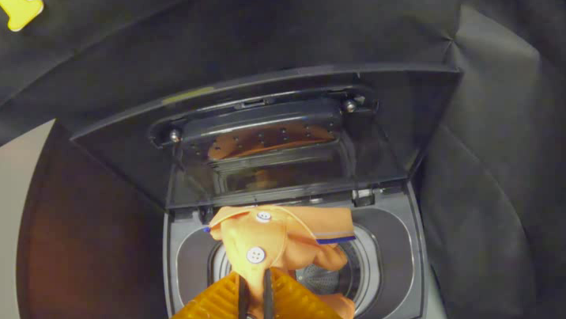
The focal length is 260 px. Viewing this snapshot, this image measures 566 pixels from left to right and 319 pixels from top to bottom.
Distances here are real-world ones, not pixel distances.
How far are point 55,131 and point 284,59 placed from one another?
558 millimetres

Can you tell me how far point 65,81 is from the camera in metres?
0.444

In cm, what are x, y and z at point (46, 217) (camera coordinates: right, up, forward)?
(-24.8, -6.6, 17.2)

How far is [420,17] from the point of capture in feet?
1.367

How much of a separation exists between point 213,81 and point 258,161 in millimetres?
484

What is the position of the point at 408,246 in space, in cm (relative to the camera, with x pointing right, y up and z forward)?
(17.4, -13.2, 29.8)

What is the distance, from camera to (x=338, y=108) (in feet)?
0.678

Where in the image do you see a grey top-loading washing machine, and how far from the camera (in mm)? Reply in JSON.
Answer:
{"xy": [413, 263], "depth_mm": 286}

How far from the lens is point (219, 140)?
214 millimetres

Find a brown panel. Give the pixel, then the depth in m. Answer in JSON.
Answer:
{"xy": [85, 256], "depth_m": 0.215}

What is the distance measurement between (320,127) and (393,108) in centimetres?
7.5

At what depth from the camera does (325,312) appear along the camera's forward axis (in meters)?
0.091

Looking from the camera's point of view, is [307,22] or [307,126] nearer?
[307,126]

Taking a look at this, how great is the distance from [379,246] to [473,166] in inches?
16.83

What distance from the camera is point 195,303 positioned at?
0.094 metres

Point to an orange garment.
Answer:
(277,244)

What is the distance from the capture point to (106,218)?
0.277 m

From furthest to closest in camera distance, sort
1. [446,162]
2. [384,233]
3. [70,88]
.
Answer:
[446,162]
[70,88]
[384,233]

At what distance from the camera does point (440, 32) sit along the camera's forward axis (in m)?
0.424

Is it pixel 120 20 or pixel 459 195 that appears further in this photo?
pixel 459 195
